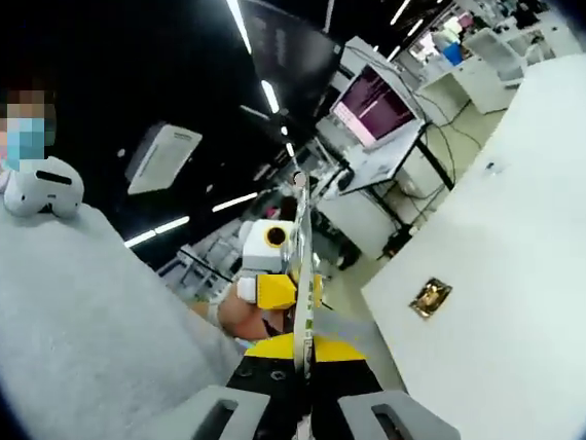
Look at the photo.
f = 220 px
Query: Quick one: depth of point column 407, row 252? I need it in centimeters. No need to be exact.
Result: Around 41 cm.
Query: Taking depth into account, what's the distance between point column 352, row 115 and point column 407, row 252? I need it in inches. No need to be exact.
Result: It comes to 22 in.
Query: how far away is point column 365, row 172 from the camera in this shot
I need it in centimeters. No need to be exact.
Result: Point column 365, row 172 sits about 67 cm away.
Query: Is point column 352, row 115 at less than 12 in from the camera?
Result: no
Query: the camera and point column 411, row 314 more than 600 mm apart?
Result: no
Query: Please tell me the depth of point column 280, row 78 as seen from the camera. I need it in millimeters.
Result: Close to 758 mm.
